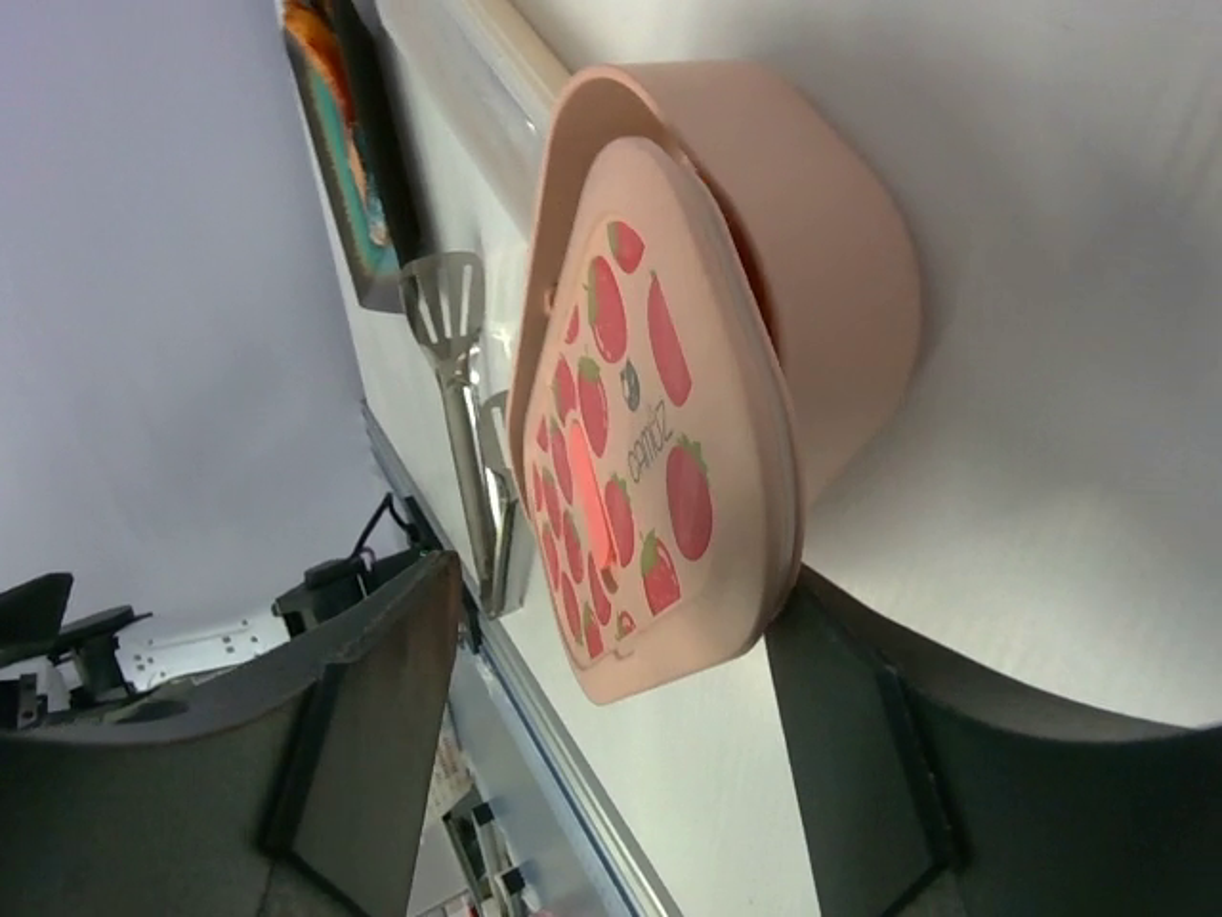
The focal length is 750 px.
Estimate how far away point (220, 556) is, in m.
0.968
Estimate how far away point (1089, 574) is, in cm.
13.6
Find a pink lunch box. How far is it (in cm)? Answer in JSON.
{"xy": [722, 306], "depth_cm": 11.4}
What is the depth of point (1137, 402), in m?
0.120
